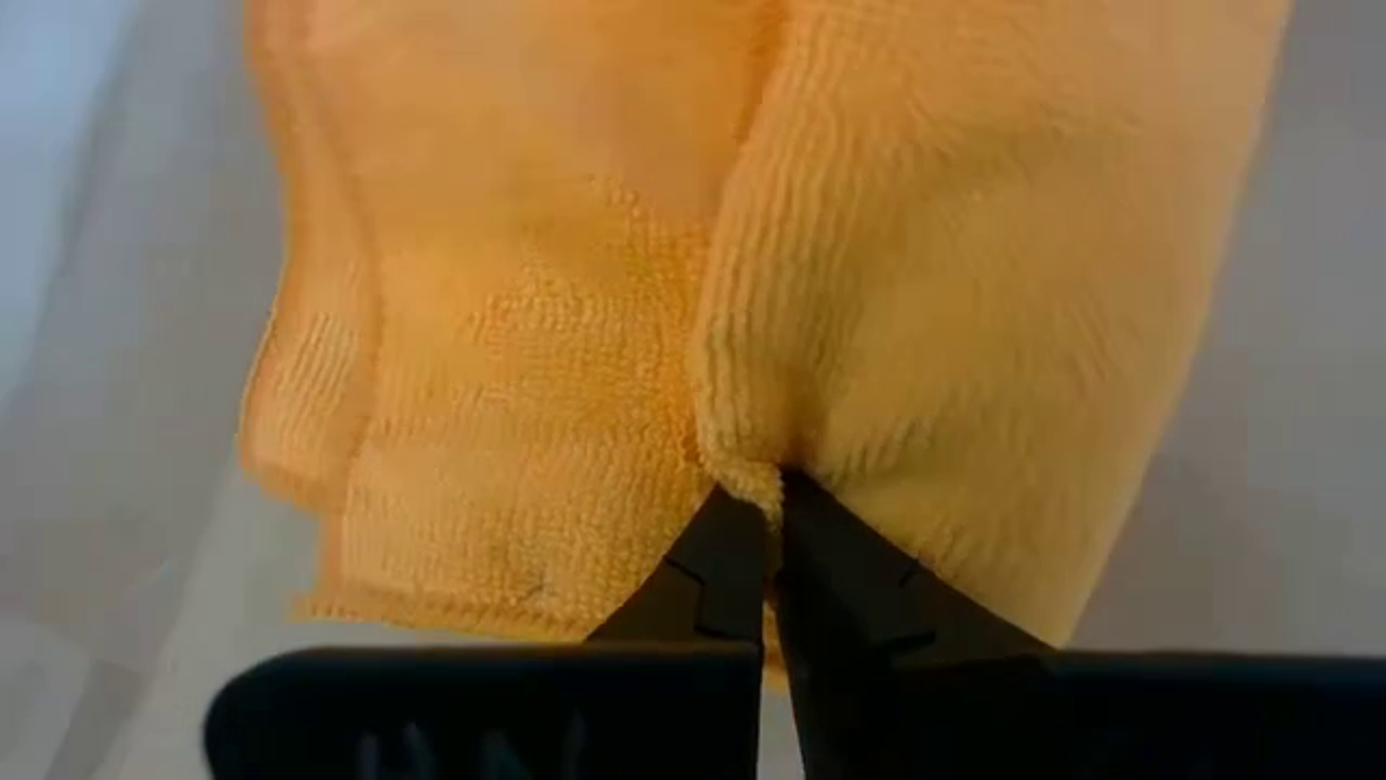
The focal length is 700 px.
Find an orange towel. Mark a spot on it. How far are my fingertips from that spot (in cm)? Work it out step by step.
Where the fingertips would meet: pixel (764, 519), depth ≈ 11.0 cm
Orange towel: pixel (737, 443), depth ≈ 10.2 cm
Ahead = object depth − fingertip depth = 10.2 − 11.0 = -0.8 cm
Right of the fingertips ≈ -0.5 cm
Down from the fingertips ≈ -1.2 cm
Distance = √(ahead² + right² + down²) = √((-0.8)² + (-0.5)² + (-1.2)²) = 1.5 cm
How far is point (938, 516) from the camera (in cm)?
9.7
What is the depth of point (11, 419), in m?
0.12
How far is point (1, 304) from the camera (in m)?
0.12
